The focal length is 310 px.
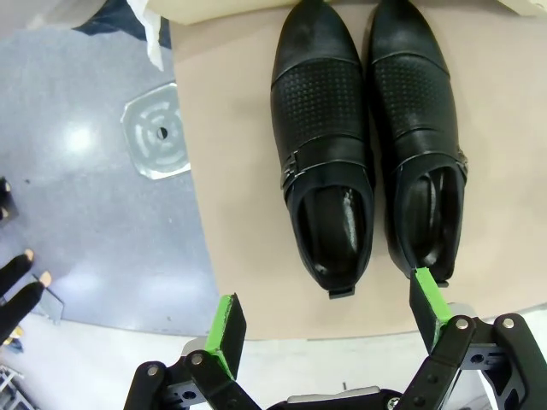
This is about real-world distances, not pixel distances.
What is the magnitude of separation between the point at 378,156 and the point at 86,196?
158.1 centimetres

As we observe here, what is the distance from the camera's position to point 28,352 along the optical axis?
2.20 m

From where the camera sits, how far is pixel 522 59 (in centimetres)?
24.5

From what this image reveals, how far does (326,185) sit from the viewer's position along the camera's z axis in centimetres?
23.1

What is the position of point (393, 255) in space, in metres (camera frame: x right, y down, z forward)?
(0.114, 0.044, 0.282)

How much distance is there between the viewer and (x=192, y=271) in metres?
1.50

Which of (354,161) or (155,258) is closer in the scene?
(354,161)

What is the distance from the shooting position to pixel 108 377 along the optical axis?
1.99m

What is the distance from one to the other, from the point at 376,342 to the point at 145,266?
4.321 feet

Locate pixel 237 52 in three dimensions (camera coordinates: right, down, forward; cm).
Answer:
(-3.9, -16.3, 29.1)

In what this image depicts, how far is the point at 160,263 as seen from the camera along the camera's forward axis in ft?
4.95

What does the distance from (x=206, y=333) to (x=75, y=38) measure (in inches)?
68.13

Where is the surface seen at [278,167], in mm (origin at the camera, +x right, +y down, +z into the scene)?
(4, -45, 329)

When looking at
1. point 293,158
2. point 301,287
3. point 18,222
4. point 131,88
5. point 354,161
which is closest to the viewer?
point 354,161

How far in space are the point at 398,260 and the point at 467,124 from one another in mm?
171

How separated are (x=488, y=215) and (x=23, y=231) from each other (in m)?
2.37

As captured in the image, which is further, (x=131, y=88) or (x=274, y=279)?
(x=131, y=88)

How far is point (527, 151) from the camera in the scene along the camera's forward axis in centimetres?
28.2

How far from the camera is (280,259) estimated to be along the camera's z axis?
0.37 meters

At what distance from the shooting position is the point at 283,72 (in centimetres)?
26.1

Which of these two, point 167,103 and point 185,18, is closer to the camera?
point 185,18

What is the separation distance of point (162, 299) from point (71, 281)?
71.8 cm

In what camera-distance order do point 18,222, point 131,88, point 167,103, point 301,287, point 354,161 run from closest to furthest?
1. point 354,161
2. point 301,287
3. point 167,103
4. point 131,88
5. point 18,222
